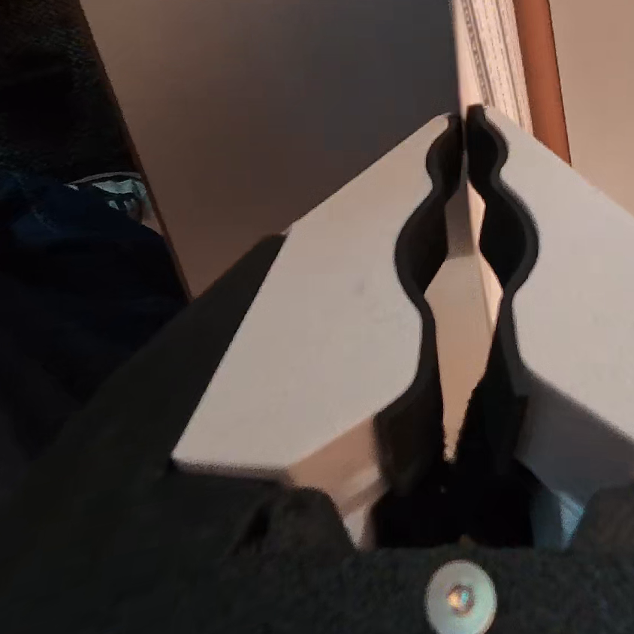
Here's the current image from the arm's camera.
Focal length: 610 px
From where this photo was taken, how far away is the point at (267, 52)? 8.1 in
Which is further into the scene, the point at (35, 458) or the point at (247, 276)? the point at (35, 458)
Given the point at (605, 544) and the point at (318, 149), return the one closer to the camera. the point at (605, 544)
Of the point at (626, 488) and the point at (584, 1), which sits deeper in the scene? the point at (584, 1)
